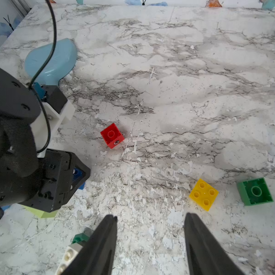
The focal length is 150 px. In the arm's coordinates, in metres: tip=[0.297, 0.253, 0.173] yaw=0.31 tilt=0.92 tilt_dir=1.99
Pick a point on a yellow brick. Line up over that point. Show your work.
Yellow brick: at (204, 194)
Spot straight below the gripper: (162, 219)
Gap right in the image: about 0.065 m
Gap up in the image: about 0.032 m
Image right, in the arm's axes = (cos(yaw), sin(yaw)) = (cos(0.31), sin(0.31)) = (0.952, 0.305)
Image up, in the arm's axes = (-sin(yaw), cos(yaw)) = (-0.305, 0.952)
Move = gap right * image right + gap up * image up = 0.065 * (0.952, 0.305) + 0.032 * (-0.305, 0.952) = (0.052, 0.050) m
Goal = tip + move = (0.297, 0.253) + (0.052, 0.050) = (0.349, 0.303) m
Distance to move = sqrt(0.052^2 + 0.050^2) = 0.072 m
Lined up already (within 0.02 m)? 0.072 >= 0.02, so no
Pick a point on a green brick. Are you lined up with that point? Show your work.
Green brick: at (255, 190)
Spot straight below the gripper: (162, 219)
Gap right in the image: about 0.137 m
Gap up in the image: about 0.036 m
Image right, in the arm's axes = (cos(yaw), sin(yaw)) = (cos(0.31), sin(0.31)) = (0.952, 0.305)
Image up, in the arm's axes = (-sin(yaw), cos(yaw)) = (-0.305, 0.952)
Move = gap right * image right + gap up * image up = 0.137 * (0.952, 0.305) + 0.036 * (-0.305, 0.952) = (0.119, 0.076) m
Goal = tip + move = (0.297, 0.253) + (0.119, 0.076) = (0.416, 0.329) m
Distance to move = sqrt(0.119^2 + 0.076^2) = 0.141 m
Lined up (within 0.02 m)? 0.141 >= 0.02, so no
